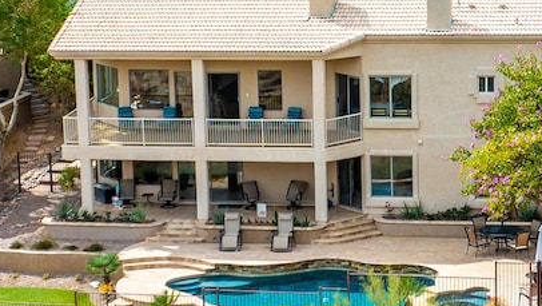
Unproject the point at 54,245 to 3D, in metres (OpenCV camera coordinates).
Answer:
(-6.31, 2.68, 48.55)

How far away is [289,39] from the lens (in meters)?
48.7

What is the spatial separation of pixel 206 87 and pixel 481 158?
1033 cm

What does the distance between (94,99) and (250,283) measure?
10623 millimetres

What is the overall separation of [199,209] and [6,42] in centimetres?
879

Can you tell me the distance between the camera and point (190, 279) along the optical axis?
4543cm

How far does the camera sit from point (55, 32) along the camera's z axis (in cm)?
5530

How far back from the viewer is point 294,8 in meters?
50.2

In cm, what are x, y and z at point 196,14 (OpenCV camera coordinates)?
(-225, -421, 5049)

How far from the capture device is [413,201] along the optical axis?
49241 mm

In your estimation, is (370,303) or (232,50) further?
(232,50)

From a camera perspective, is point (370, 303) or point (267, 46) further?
point (267, 46)

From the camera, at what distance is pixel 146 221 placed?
162ft

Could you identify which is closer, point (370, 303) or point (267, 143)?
point (370, 303)

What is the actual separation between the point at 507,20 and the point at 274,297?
12.0 metres

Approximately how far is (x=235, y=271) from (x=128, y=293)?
327 centimetres

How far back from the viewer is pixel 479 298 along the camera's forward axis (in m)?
41.4

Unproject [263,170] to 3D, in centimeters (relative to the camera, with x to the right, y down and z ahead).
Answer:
(-22, 53, 5094)

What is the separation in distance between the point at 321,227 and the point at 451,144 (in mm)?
4577

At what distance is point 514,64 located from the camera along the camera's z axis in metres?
47.3

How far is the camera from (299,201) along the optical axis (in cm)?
5022
